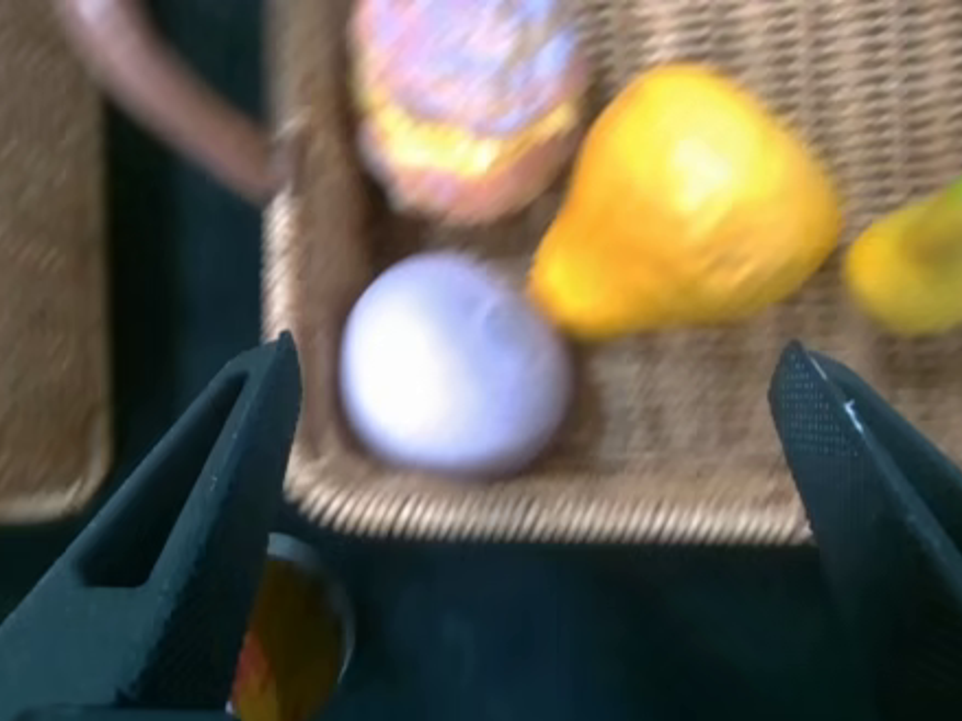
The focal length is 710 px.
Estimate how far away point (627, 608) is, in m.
0.246
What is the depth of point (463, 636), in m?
0.252
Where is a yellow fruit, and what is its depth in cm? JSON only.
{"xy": [693, 233], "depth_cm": 17.7}
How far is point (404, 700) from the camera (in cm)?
25.4
